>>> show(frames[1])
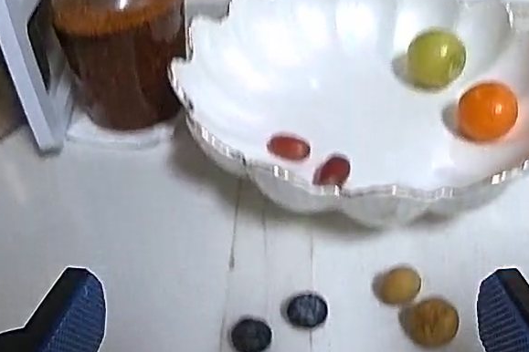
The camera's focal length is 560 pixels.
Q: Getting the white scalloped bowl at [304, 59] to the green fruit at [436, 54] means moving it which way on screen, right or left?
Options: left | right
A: right
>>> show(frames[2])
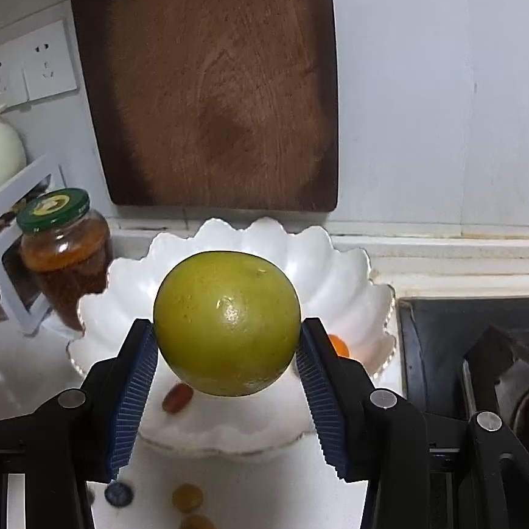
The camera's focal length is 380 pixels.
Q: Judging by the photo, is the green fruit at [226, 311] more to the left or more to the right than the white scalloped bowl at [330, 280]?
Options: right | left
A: left
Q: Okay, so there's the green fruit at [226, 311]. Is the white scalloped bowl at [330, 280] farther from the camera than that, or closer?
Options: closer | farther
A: farther
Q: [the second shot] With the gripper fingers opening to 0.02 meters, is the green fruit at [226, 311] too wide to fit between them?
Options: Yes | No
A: Yes
